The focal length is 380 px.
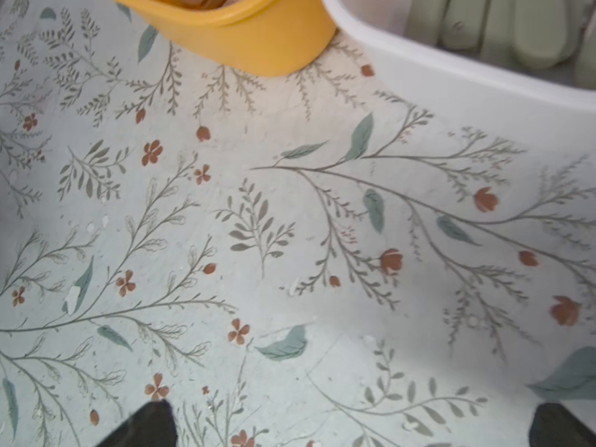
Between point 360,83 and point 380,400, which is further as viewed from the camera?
point 360,83

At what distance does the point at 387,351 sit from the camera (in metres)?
0.175

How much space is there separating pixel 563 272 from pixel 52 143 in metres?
0.345

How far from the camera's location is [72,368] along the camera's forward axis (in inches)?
9.83

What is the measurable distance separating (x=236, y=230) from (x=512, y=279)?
14.9 cm

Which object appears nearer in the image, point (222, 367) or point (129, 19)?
point (222, 367)

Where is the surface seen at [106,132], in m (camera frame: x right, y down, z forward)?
(-0.133, -0.061, 0.290)

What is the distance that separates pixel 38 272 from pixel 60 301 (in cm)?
3.0

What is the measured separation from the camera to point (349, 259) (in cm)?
19.4

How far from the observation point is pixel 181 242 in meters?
0.240

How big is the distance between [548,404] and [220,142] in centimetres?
21.4

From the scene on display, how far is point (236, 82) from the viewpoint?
0.254 metres

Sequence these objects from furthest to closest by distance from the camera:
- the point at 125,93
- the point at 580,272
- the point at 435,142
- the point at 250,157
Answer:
the point at 125,93 > the point at 250,157 > the point at 435,142 > the point at 580,272

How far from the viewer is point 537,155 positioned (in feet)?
0.547

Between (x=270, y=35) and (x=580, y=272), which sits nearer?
(x=580, y=272)

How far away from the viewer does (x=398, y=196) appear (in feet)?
0.625

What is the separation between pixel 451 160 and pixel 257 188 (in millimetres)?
111

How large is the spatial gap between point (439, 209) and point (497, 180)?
0.101ft

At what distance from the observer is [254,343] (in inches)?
8.06

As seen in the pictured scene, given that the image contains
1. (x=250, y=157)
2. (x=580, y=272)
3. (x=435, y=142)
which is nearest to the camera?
(x=580, y=272)

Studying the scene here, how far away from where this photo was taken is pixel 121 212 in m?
0.265

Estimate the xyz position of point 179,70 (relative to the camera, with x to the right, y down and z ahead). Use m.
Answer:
(-0.081, -0.101, 0.277)

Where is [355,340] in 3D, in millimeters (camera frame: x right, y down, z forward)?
(29, 53, 183)
